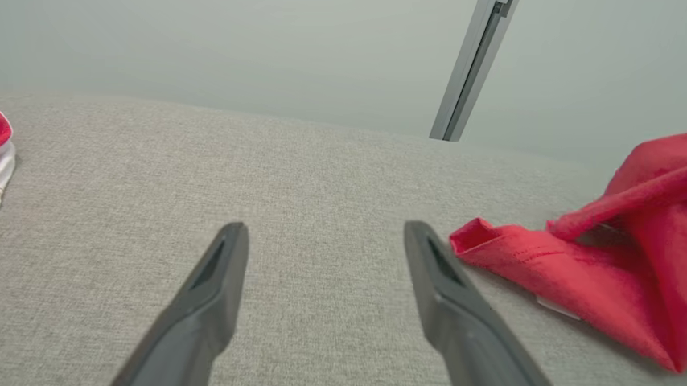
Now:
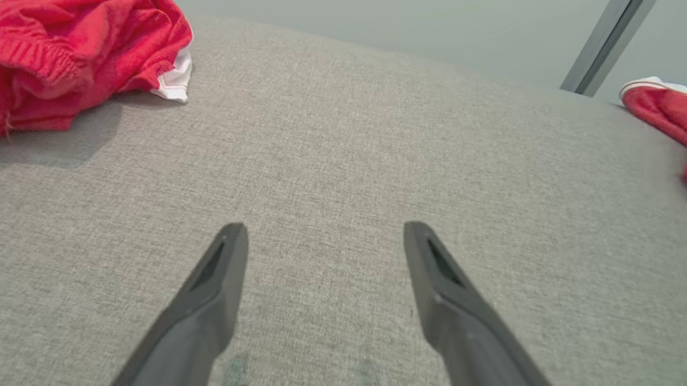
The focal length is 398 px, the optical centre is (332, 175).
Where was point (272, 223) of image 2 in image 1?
[74, 344]
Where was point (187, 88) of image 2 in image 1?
[3, 189]
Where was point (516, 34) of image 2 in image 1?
[387, 82]
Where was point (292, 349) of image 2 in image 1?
out of view
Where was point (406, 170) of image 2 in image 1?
hidden
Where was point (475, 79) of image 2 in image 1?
[333, 138]
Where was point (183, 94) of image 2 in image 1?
out of view
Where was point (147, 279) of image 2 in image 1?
out of view
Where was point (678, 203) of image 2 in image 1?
hidden
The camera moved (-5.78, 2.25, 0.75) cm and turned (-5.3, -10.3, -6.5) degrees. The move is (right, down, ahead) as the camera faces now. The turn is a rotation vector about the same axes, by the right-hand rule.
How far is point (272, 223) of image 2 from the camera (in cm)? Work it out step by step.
In image 1: (74, 344)
Lens distortion: small
Corrected for the turn = (74, 344) rotated by (5.3, 10.3, 6.5) degrees = (159, 266)
Shift in x = 159 - 272 = -113 px
Pixels from centre = 159 - 332 = -173 px
Depth = (focal length * move right - pixels from centre * move ahead) / shift = (398 * (-5.78) - (-173) * 0.75) / (-113) = (-2300.44 - (-129.75)) / (-113) = -2170.69 / (-113) = 19.2 cm
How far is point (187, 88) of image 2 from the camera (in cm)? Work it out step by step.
In image 1: (3, 189)
Lens distortion: too large to triangulate
Depth: about 25.8 cm
